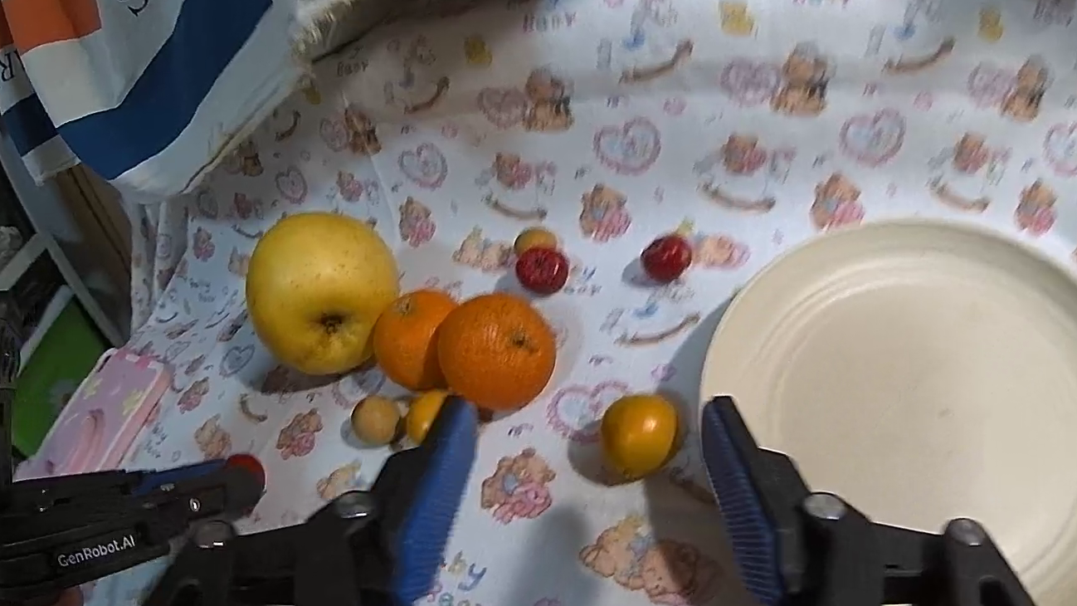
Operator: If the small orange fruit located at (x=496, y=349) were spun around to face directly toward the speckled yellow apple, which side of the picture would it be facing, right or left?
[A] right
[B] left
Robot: [B]
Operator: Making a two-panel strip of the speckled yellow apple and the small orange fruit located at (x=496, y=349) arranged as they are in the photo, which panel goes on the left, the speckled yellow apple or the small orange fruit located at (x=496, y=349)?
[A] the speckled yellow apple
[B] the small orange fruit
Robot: [A]
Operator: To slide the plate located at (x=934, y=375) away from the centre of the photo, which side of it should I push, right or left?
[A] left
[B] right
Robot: [A]
